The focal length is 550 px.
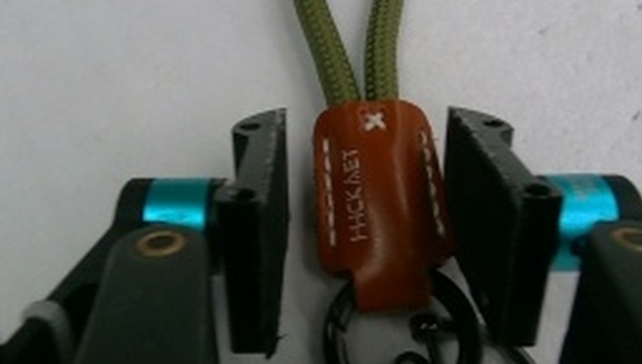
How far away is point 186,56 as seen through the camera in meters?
0.12

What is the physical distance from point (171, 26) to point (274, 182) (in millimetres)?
65

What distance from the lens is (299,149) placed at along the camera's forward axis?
11.8 centimetres

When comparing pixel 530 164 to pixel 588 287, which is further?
pixel 530 164

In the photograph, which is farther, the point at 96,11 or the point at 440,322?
the point at 96,11

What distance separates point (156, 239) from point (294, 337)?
0.04 m

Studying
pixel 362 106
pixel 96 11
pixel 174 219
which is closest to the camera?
pixel 174 219

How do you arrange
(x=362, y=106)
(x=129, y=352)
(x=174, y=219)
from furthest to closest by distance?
1. (x=362, y=106)
2. (x=174, y=219)
3. (x=129, y=352)

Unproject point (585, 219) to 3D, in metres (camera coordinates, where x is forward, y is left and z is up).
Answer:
(0.077, -0.038, -0.005)

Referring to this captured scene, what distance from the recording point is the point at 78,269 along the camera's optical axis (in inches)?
2.90

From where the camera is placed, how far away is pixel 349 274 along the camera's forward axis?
0.10 metres

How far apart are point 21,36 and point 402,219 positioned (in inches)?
3.86

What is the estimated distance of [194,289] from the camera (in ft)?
0.20

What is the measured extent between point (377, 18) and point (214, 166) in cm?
4.8

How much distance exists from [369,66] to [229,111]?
0.03 metres

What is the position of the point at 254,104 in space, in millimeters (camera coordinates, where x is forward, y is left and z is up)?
(121, 15, 17)

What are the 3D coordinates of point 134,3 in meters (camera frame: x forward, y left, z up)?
(0.130, 0.045, 0.043)

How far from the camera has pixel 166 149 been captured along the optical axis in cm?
11.6

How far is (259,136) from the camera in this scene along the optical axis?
90mm

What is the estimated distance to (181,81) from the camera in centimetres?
12.3

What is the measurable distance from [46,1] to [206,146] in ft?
0.19

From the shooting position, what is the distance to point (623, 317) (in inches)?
2.30

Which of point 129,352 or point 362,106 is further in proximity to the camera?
point 362,106
